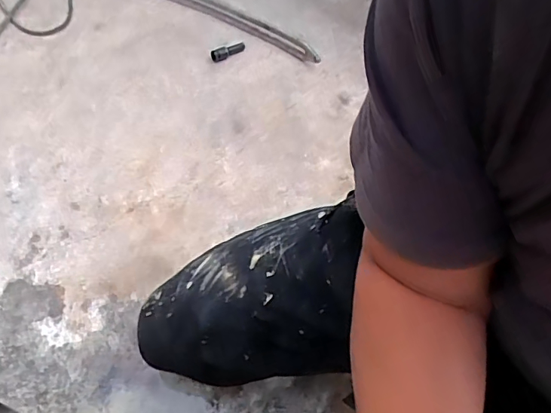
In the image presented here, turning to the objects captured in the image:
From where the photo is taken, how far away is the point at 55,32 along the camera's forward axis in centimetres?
104.9

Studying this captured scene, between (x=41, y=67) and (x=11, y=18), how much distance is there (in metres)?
0.161

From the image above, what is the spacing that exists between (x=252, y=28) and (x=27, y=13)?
1.692 feet

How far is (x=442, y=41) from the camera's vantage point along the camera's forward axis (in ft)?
0.706

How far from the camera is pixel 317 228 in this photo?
0.539 meters

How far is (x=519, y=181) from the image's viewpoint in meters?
0.226

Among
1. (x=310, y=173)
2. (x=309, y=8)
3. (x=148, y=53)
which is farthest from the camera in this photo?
(x=309, y=8)

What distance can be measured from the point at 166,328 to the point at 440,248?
394mm

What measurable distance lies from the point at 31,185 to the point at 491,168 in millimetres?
850

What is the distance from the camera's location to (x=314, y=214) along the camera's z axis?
0.578m

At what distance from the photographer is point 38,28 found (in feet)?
3.396

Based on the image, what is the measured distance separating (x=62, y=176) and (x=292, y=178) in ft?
1.451

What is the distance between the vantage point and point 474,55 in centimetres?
20.5

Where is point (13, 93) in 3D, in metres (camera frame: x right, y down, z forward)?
(-0.566, -0.245, 0.990)

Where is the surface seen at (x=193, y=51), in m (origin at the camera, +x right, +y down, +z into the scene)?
(-0.189, -0.356, 1.073)

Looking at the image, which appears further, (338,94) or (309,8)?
(309,8)

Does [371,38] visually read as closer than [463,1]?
No

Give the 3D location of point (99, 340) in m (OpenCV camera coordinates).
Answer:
(-0.285, 0.217, 0.749)

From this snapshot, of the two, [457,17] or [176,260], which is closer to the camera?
[457,17]

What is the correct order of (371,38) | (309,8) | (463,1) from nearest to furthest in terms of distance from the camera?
(463,1)
(371,38)
(309,8)

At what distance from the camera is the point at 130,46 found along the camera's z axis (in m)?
1.073

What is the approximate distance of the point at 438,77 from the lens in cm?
22.4

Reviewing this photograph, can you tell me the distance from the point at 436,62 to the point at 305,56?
89.8cm
